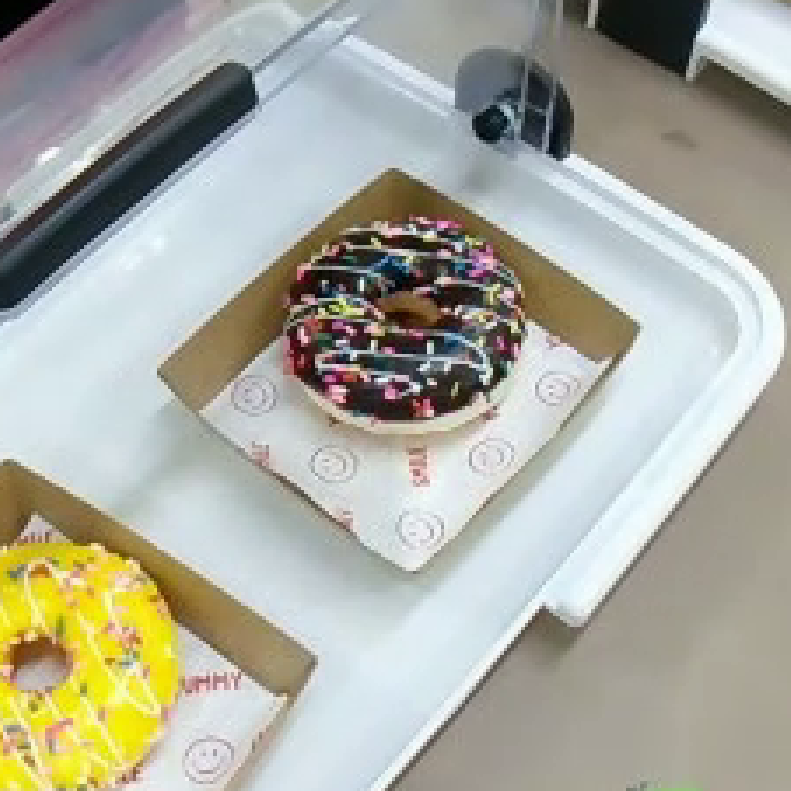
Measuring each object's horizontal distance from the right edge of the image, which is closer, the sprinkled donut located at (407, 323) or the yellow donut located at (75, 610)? the sprinkled donut
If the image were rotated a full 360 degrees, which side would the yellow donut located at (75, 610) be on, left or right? left
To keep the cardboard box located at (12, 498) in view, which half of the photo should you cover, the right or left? right
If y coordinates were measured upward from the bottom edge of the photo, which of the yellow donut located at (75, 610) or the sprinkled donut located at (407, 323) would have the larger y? the sprinkled donut
